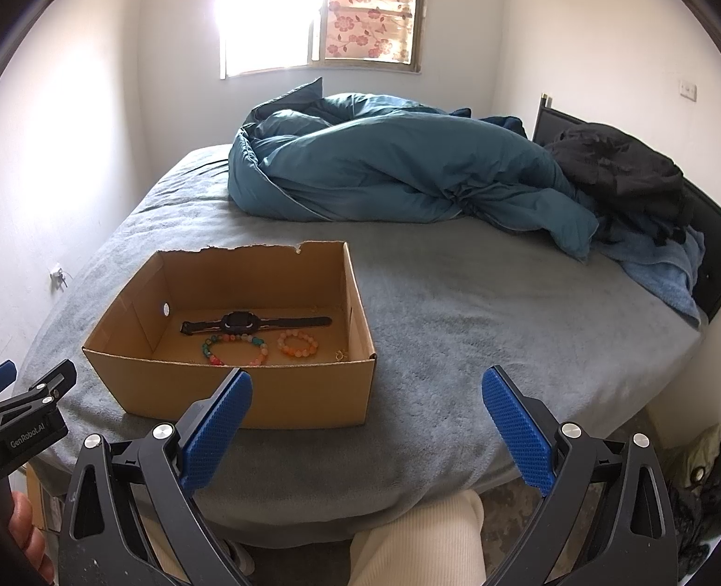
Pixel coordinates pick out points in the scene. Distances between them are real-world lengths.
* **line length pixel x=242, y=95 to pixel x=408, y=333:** 2036 mm.
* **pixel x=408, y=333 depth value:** 411 mm.
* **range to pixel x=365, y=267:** 549 mm.
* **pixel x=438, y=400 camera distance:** 310 mm.
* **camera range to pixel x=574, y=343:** 398 mm.
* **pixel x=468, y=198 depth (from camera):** 781 mm.
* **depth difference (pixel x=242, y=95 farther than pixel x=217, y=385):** 1316 mm.
